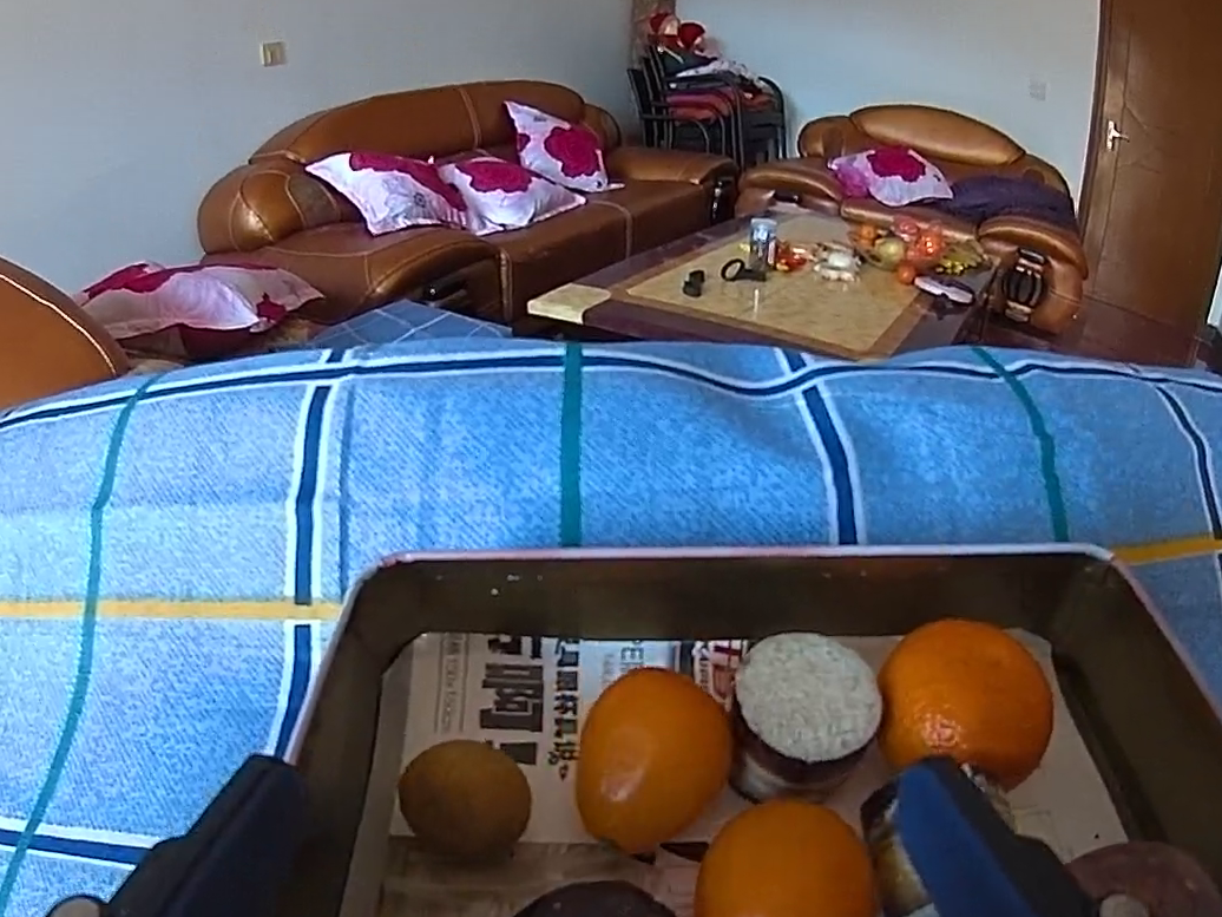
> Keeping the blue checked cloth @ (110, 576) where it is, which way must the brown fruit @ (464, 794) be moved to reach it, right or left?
left
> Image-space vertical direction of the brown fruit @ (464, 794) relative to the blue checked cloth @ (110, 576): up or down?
down
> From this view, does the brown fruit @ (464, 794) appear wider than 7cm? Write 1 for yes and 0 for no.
0
